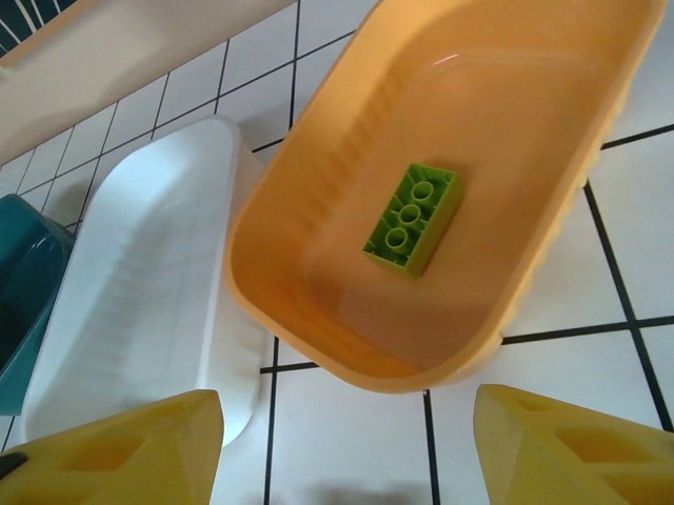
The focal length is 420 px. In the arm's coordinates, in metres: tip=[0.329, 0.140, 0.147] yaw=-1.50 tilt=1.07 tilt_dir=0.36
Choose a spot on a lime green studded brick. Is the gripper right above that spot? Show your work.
Lime green studded brick: at (413, 217)
Where the gripper would land: (479, 455)
Gap right in the picture ≈ -0.010 m
Gap up in the picture ≈ 0.127 m
Picture right, in the arm's axes = (cos(yaw), sin(yaw)) = (cos(-1.50), sin(-1.50)) = (0.071, -0.997)
Picture up, in the arm's axes = (-sin(yaw), cos(yaw)) = (0.997, 0.071)
Move = gap right × picture right + gap up × picture up = -0.010 × (0.071, -0.997) + 0.127 × (0.997, 0.071) = (0.126, 0.019) m
Goal = tip + move = (0.329, 0.140) + (0.126, 0.019) = (0.455, 0.159) m
Length of the move = √(0.126² + 0.019²) = 0.127 m
Lined up (within 0.02 m)? 0.127 ≥ 0.02, so no
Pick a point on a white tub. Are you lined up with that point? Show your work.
White tub: at (149, 305)
Where the gripper would land: (479, 455)
Gap right in the picture ≈ -0.251 m
Gap up in the picture ≈ 0.129 m
Picture right, in the arm's axes = (cos(yaw), sin(yaw)) = (cos(-1.50), sin(-1.50)) = (0.071, -0.997)
Picture up, in the arm's axes = (-sin(yaw), cos(yaw)) = (0.997, 0.071)
Move = gap right × picture right + gap up × picture up = -0.251 × (0.071, -0.997) + 0.129 × (0.997, 0.071) = (0.111, 0.259) m
Goal = tip + move = (0.329, 0.140) + (0.111, 0.259) = (0.440, 0.399) m
Length of the move = √(0.111² + 0.259²) = 0.282 m
Lined up (within 0.02 m)? 0.282 ≥ 0.02, so no
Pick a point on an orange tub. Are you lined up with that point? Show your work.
Orange tub: at (495, 95)
Where the gripper would land: (479, 455)
Gap right in the picture ≈ 0.052 m
Gap up in the picture ≈ 0.211 m
Picture right, in the arm's axes = (cos(yaw), sin(yaw)) = (cos(-1.50), sin(-1.50)) = (0.071, -0.997)
Picture up, in the arm's axes = (-sin(yaw), cos(yaw)) = (0.997, 0.071)
Move = gap right × picture right + gap up × picture up = 0.052 × (0.071, -0.997) + 0.211 × (0.997, 0.071) = (0.214, -0.037) m
Goal = tip + move = (0.329, 0.140) + (0.214, -0.037) = (0.543, 0.103) m
Length of the move = √(0.214² + (-0.037)²) = 0.217 m
Lined up (within 0.02 m)? 0.217 ≥ 0.02, so no
